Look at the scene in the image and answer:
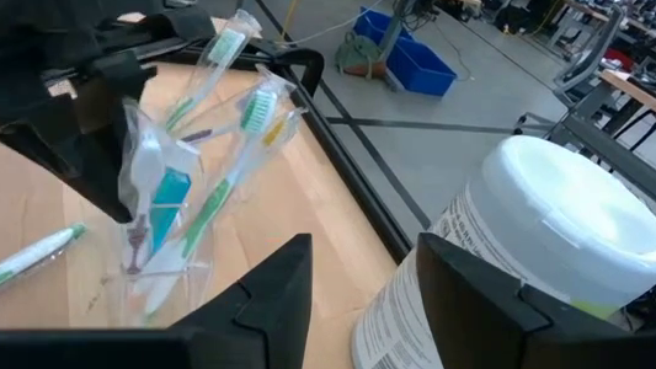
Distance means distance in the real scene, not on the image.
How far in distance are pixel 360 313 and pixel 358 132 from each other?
201.0 centimetres

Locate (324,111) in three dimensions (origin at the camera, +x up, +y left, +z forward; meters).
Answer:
(0.439, 0.023, 2.375)

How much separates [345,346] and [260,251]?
11.5 cm

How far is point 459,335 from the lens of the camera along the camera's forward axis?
0.262 ft

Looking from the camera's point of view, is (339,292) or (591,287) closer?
(591,287)

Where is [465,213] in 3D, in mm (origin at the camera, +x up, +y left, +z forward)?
(-17, -79, 229)

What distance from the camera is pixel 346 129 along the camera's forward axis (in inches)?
90.57

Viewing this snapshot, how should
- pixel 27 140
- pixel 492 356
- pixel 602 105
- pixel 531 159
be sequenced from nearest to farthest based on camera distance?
pixel 492 356, pixel 27 140, pixel 531 159, pixel 602 105

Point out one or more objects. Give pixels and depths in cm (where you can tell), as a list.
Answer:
- cup (182, 208)
- canister (527, 266): 19.6 cm

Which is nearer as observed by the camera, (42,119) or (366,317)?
(42,119)

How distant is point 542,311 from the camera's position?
2.50 inches

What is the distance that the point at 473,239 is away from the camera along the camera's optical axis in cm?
21.9

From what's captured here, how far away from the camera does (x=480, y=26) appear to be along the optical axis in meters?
5.37

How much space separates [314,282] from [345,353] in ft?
0.23

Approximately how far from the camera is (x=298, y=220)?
0.43 metres

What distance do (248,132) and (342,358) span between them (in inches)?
7.99

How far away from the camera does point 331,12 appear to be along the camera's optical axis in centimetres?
367.8

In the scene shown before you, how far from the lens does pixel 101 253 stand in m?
0.32
